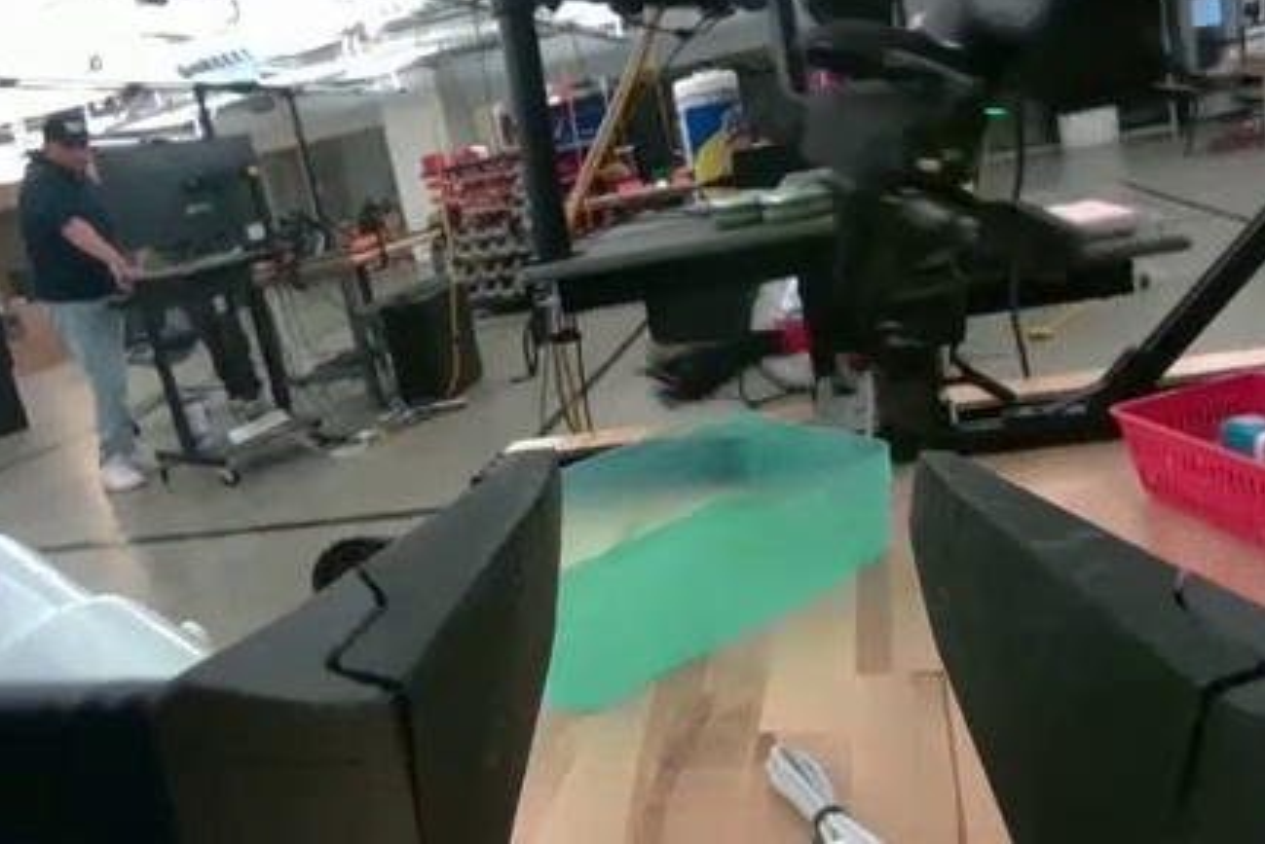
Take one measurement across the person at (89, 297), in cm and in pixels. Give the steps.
True size ≈ 114.4 cm
Edge pixels: (38, 147), (136, 434)
Size in pixels = √((136 - 38)² + (434 - 147)²) = 303 px
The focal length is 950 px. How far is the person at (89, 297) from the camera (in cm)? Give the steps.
Depth = focal length × true size / size in pixels = 950 × 114.4 / 303 = 358.7 cm
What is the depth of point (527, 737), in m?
0.09
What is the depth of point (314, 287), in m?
3.96
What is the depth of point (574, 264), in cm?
119.5
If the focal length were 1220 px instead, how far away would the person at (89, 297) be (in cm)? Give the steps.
Depth = focal length × true size / size in pixels = 1220 × 114.4 / 303 = 460.6 cm
